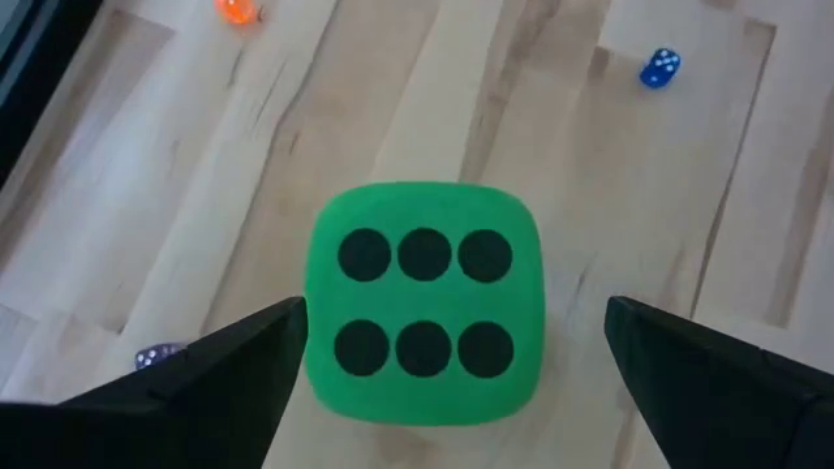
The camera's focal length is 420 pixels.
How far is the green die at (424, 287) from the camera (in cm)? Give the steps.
Actual size: about 7.6 cm
Endpoints: (424, 181), (424, 425)
Size in pixels = 425 - 181 = 244 px
Distance from the camera = focal length * actual size / size in pixels = 420 * 7.6 / 244 = 13.1 cm
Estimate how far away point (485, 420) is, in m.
0.129
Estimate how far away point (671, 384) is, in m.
0.083
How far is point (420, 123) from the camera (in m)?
0.224
